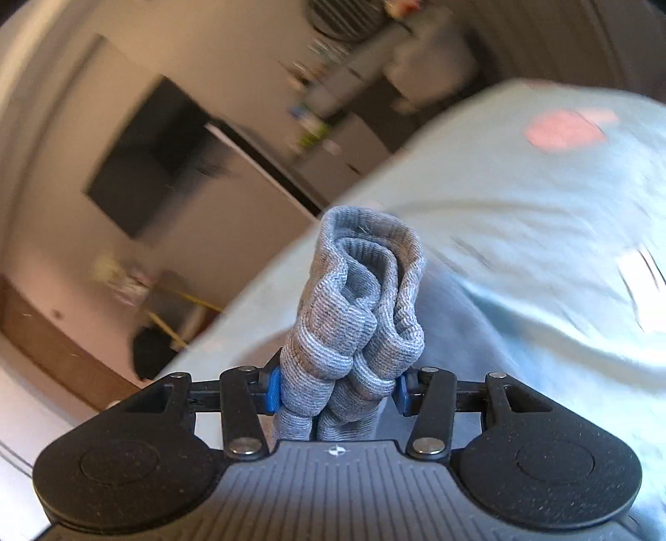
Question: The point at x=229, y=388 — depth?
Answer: 8 cm.

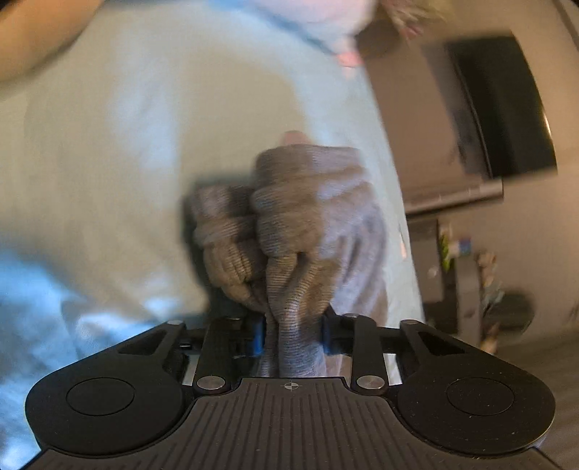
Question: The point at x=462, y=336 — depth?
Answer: 140 cm.

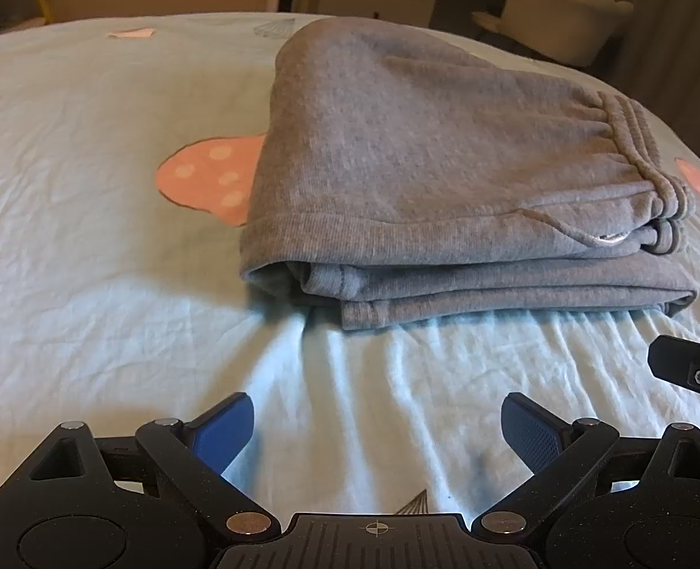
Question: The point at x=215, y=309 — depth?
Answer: 19 cm.

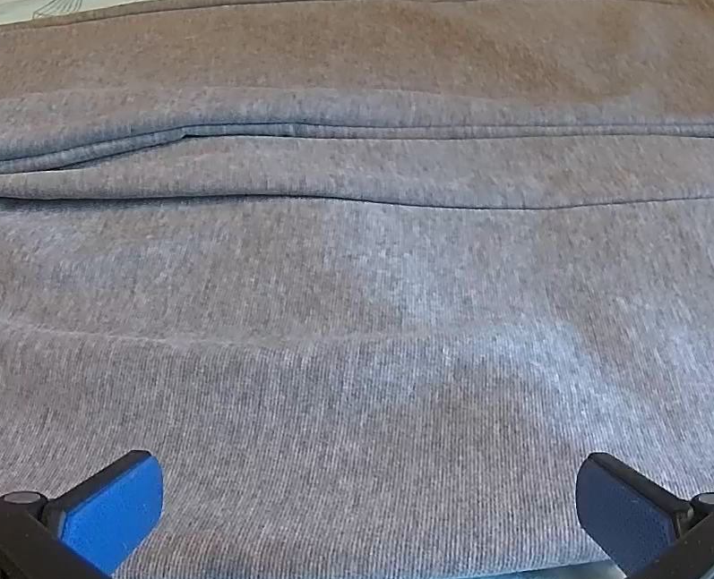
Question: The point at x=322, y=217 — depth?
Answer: 32 cm.

